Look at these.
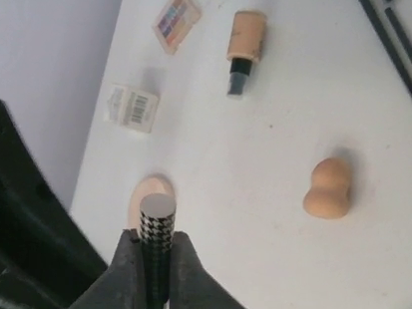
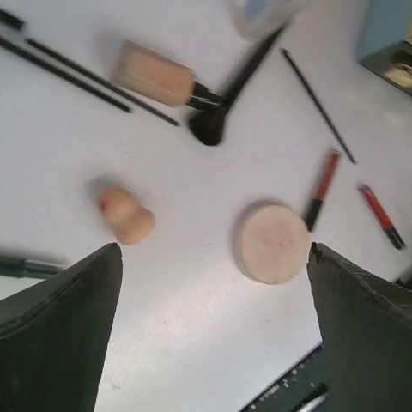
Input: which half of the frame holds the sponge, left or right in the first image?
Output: Right
